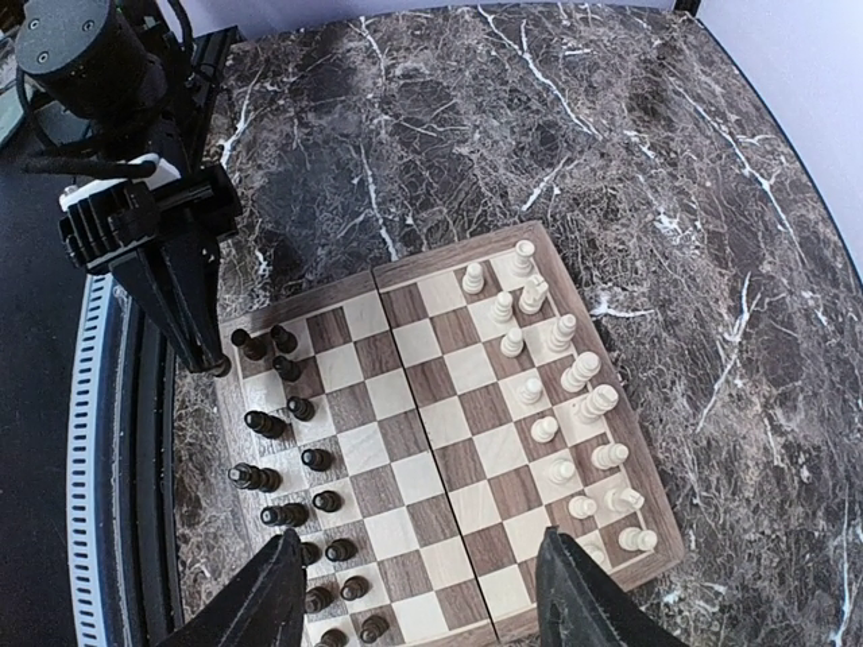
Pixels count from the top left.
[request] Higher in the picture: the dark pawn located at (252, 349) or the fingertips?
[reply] The dark pawn located at (252, 349) is higher in the picture.
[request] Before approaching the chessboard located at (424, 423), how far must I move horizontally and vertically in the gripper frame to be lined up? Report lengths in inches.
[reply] To line the gripper up with the chessboard located at (424, 423) in its own frame, it should move 0.1 inches right and 4.2 inches down.
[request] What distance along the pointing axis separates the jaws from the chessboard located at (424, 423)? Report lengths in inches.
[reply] In the gripper's forward direction, the gap from the tips to the chessboard located at (424, 423) measures 7.4 inches.
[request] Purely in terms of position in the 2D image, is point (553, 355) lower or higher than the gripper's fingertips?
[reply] Point (553, 355) is higher in the 2D image.
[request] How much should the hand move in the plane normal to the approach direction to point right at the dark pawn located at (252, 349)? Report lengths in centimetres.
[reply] To line the gripper up with the dark pawn located at (252, 349) in its own frame, it should move 12.3 centimetres left and 6.9 centimetres down.
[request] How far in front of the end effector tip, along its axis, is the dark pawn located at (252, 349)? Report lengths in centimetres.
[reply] For the fingertips to be even with the dark pawn located at (252, 349), the arm must advance 22.2 centimetres.
